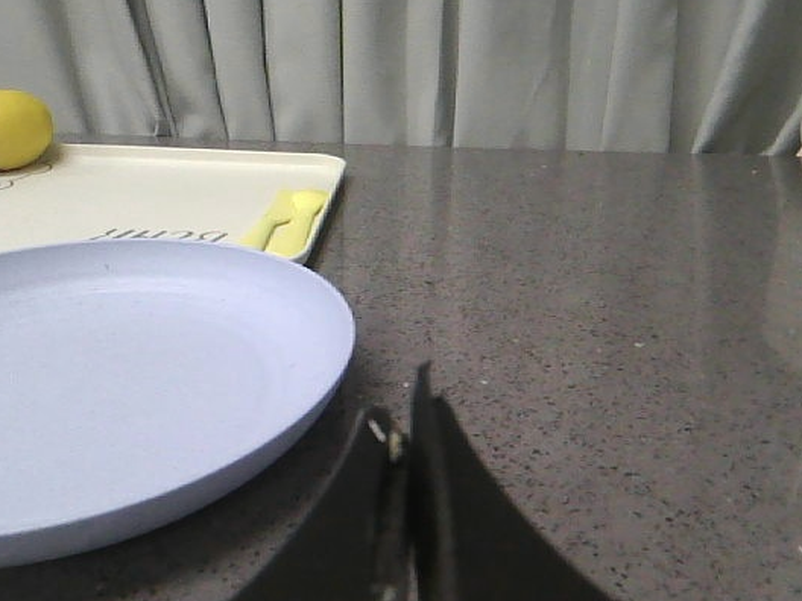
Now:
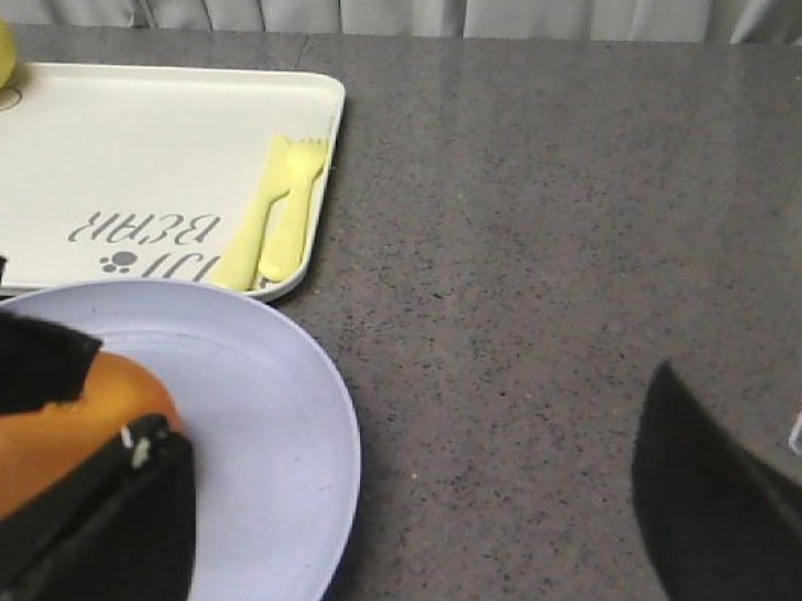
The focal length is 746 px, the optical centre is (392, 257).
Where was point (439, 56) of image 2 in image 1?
[431, 156]
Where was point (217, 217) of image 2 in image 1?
[224, 233]
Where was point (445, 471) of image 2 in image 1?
[436, 383]
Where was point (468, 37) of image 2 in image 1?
[457, 146]
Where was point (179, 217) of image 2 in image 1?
[190, 232]
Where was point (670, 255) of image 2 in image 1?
[645, 264]
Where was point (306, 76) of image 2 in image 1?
[309, 155]
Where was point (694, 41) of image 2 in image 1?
[658, 152]
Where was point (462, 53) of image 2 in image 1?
[451, 155]
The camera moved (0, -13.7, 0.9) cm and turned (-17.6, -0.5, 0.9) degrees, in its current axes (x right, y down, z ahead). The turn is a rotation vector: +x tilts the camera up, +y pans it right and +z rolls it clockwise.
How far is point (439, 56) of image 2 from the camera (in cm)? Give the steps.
Same point in image 1: (431, 156)
Lens distortion: small
With the camera's turn undone = (431, 156) rotated by (17.6, 0.5, -0.9) degrees = (438, -97)
Parallax in y = -97 - 56 = -153 px
Pixels from centre = -97 - 257 = -354 px
Depth = (focal length × move down - pixels from centre × move ahead) / parallax = (746 × (-13.7) - (-354) × 0.9) / (-153) = (-10220.2 - (-318.6)) / (-153) = -9901.6 / (-153) = 64.7 cm
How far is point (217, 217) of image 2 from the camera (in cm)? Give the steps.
Same point in image 1: (224, 233)
Lens distortion: small
With the camera's turn undone = (224, 233) rotated by (17.6, 0.5, -0.9) degrees = (219, -3)
Parallax in y = -3 - 217 = -220 px
Pixels from centre = -3 - 257 = -260 px
Depth = (focal length × move down - pixels from centre × move ahead) / parallax = (746 × (-13.7) - (-260) × 0.9) / (-220) = (-10220.2 - (-234)) / (-220) = -9986.2 / (-220) = 45.4 cm
